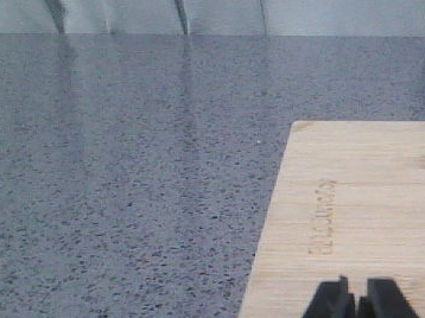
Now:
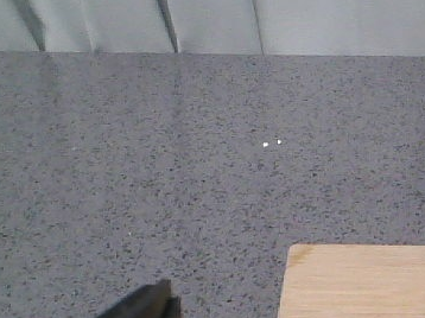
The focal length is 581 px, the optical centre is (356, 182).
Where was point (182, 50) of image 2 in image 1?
[191, 32]
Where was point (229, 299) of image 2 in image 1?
[237, 163]
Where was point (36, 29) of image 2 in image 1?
[57, 12]
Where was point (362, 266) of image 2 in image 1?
[361, 130]
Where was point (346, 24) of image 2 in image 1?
[343, 6]
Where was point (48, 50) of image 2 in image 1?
[66, 32]
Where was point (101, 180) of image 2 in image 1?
[116, 101]
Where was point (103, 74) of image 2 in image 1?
[119, 45]
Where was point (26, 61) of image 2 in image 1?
[47, 38]
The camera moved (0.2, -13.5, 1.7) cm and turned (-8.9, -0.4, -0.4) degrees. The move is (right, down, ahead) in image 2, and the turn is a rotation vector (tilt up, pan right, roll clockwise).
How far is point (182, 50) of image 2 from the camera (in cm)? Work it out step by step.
Match in image 1: (191, 32)
Lens distortion: small
Without the rotation = (191, 32) rotated by (8.9, 0.4, 0.4) degrees = (188, -70)
Parallax in y = -70 − 50 = -120 px
Pixels from centre = -70 − 182 = -252 px
Depth = (focal length × move down − pixels from centre × move ahead) / parallax = (581 × (-13.5) − (-252) × 1.7) / (-120) = (-7843.5 − (-428.4)) / (-120) = -7415.1 / (-120) = 61.8 cm
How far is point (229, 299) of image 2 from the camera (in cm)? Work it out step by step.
Match in image 1: (237, 163)
Lens distortion: small
Without the rotation = (237, 163) rotated by (8.9, 0.4, 0.4) degrees = (240, 71)
Parallax in y = 71 − 299 = -228 px
Pixels from centre = 71 − 182 = -111 px
Depth = (focal length × move down − pixels from centre × move ahead) / parallax = (581 × (-13.5) − (-111) × 1.7) / (-228) = (-7843.5 − (-188.7)) / (-228) = -7654.8 / (-228) = 33.6 cm
